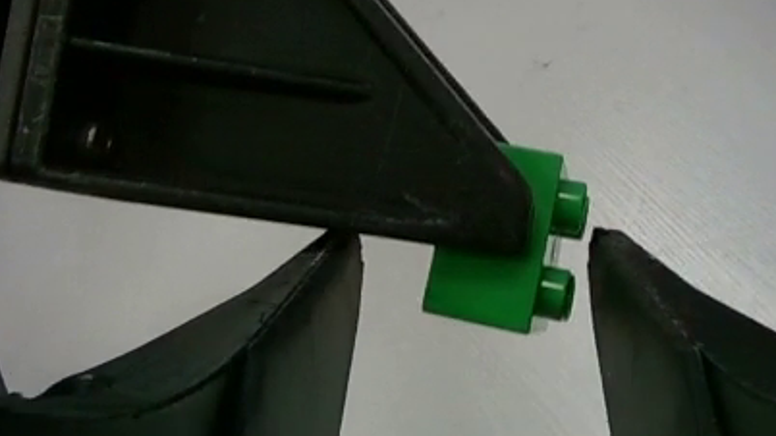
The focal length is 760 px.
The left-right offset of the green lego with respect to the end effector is 0.6 cm to the right.
